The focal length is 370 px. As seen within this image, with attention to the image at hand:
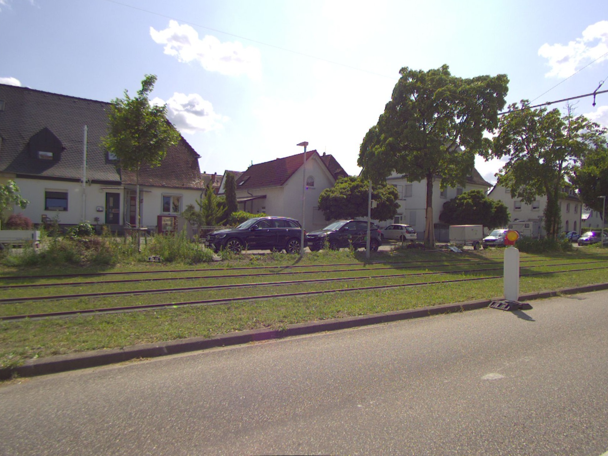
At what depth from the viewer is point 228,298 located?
7958 mm

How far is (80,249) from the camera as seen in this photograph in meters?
12.2

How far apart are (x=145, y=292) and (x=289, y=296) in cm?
316

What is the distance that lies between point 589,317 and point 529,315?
0.98 metres

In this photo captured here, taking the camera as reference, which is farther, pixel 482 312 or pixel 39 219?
pixel 39 219

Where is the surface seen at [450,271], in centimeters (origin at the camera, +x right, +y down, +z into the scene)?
(519, 147, 1332)

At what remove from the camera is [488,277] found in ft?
39.2

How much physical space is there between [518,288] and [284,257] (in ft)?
27.3

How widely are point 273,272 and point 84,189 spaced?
18.8m

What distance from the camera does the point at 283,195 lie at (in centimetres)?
3249

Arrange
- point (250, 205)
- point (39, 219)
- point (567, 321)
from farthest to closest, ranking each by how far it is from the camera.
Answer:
point (250, 205) > point (39, 219) > point (567, 321)

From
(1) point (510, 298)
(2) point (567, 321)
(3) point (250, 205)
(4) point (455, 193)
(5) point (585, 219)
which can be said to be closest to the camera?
(2) point (567, 321)

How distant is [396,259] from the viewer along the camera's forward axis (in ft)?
56.7

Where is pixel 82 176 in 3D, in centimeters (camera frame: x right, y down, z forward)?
(-1412, -314, 2360)

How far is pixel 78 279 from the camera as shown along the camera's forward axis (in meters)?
9.51

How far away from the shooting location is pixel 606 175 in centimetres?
3982

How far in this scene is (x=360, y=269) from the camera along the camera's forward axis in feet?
42.5

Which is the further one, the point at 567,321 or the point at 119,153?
the point at 119,153

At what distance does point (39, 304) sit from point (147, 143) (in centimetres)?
759

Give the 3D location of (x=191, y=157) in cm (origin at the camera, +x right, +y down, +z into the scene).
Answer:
(-897, -536, 2957)

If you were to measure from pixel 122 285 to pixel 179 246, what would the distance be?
188 inches

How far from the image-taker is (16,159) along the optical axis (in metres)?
22.7

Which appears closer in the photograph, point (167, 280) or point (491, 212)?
point (167, 280)
